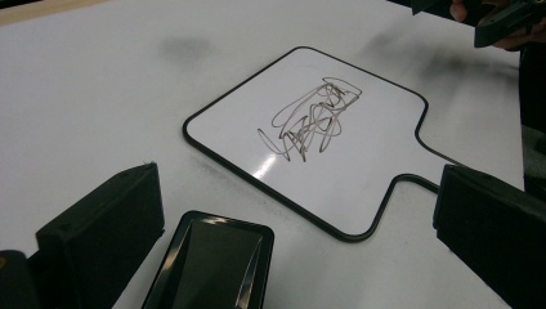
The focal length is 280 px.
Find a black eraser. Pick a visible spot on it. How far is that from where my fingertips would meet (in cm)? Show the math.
Where the fingertips would meet: at (296, 173), depth ~ 11.4 cm
Black eraser: at (209, 267), depth ~ 12.7 cm
Ahead = object depth - fingertip depth = 12.7 - 11.4 = 1.3 cm
Right of the fingertips ~ -3.9 cm
Down from the fingertips ~ 4.4 cm
Straight-line distance = sqrt(ahead**2 + right**2 + down**2) = sqrt(1.3**2 + (-3.9)**2 + 4.4**2) = 6.0 cm
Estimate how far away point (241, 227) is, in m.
0.142
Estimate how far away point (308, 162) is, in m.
0.212
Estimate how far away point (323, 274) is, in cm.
16.0
